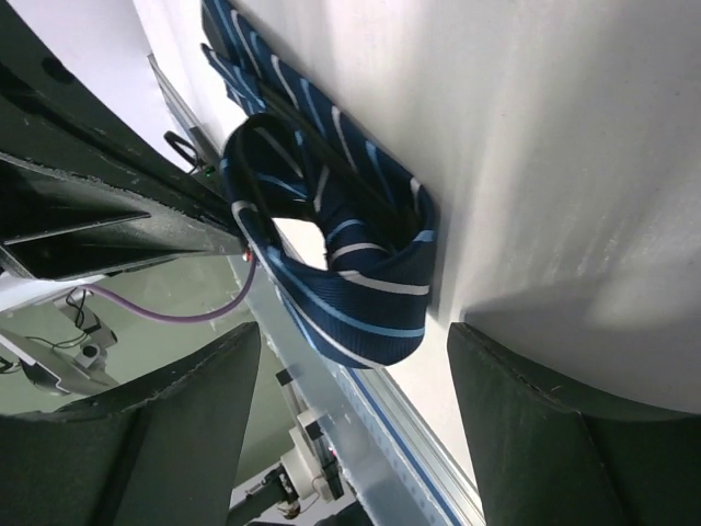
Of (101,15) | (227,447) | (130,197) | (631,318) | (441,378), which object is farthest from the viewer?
(101,15)

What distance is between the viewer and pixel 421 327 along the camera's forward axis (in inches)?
6.04

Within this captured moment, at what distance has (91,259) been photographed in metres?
0.170

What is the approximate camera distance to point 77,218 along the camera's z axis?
15.4 cm

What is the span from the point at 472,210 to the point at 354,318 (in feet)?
0.157

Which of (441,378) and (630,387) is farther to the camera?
(441,378)

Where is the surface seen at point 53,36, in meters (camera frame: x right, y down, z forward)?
(-0.383, -0.301, 0.519)

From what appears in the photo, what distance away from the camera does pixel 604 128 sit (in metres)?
0.077

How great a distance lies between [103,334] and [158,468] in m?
0.955

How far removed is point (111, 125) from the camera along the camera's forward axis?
0.142 metres

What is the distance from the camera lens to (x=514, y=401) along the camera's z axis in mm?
91

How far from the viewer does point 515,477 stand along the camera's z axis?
0.093m

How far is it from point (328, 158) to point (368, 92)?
29mm

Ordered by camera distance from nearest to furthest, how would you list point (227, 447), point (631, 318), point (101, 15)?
point (631, 318) → point (227, 447) → point (101, 15)

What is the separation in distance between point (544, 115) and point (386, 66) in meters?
0.061

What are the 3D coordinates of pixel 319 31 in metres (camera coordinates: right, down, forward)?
(-0.013, -0.091, 0.156)

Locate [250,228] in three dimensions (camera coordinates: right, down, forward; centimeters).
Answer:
(-3.3, -1.4, 13.2)

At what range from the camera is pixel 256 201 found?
14.1 centimetres

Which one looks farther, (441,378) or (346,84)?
(441,378)

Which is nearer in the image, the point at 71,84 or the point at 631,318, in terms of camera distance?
the point at 631,318

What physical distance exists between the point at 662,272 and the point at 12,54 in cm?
18.0

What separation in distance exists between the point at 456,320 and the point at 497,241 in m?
0.049

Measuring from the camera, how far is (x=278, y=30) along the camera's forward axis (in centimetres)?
18.6
